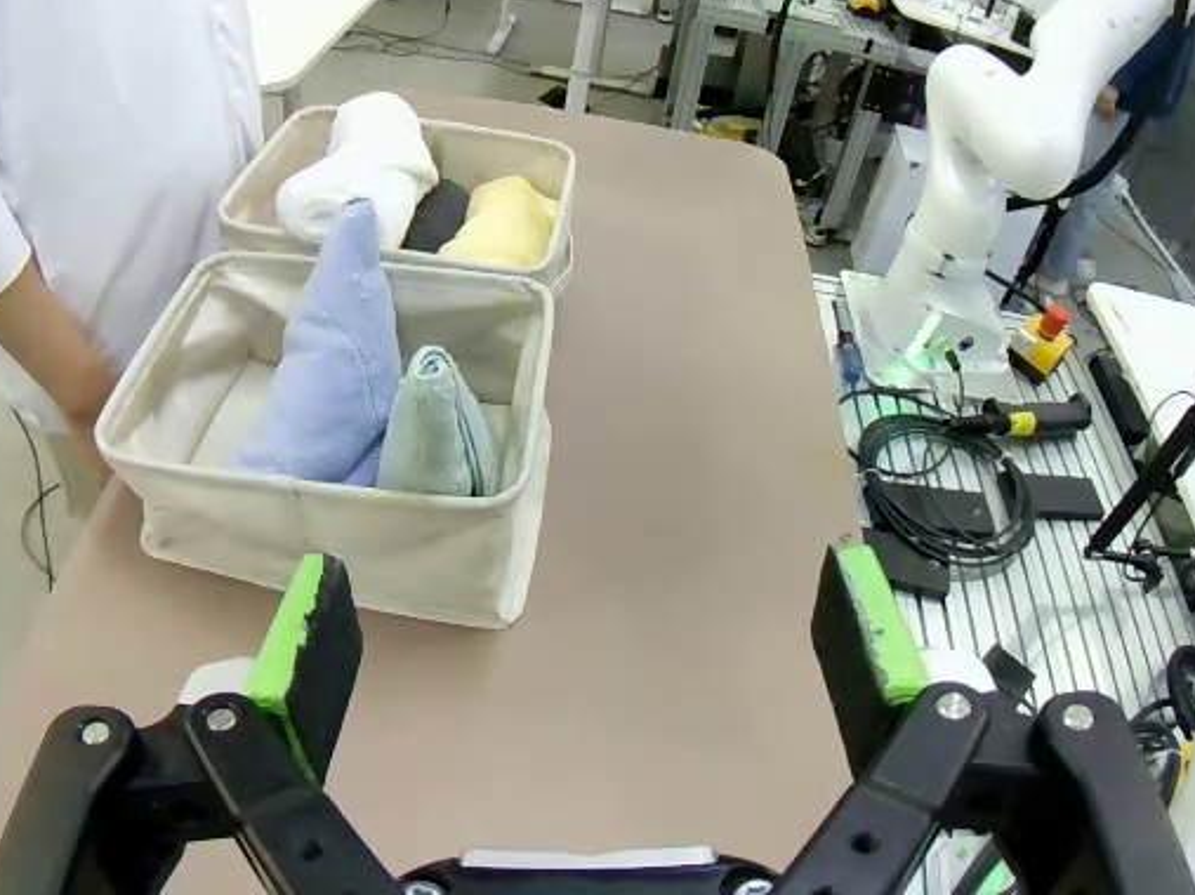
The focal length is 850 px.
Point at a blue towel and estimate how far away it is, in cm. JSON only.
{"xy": [319, 434], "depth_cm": 53.3}
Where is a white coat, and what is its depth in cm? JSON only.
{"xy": [36, 48], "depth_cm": 51.4}
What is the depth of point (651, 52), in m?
3.808
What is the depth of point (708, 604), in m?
0.598
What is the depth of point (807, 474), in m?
0.706
